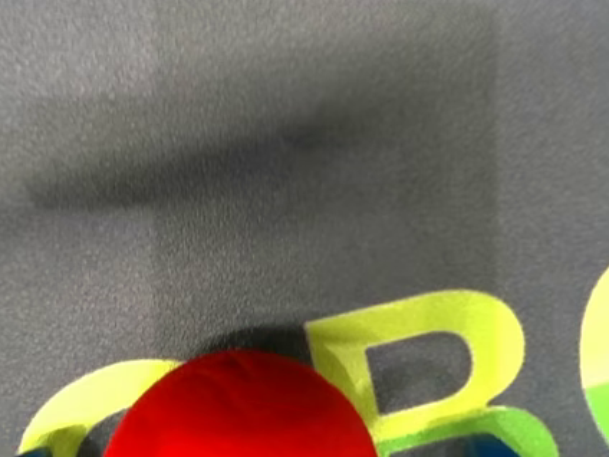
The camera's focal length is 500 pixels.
The camera sees the finely grained grey mat located at (293, 20) at a depth of 3.9 inches.
From where the picture was taken, point (539, 393) is about 4.0 inches away.
Point (165, 117) and point (62, 32) are 1.0 inches apart.
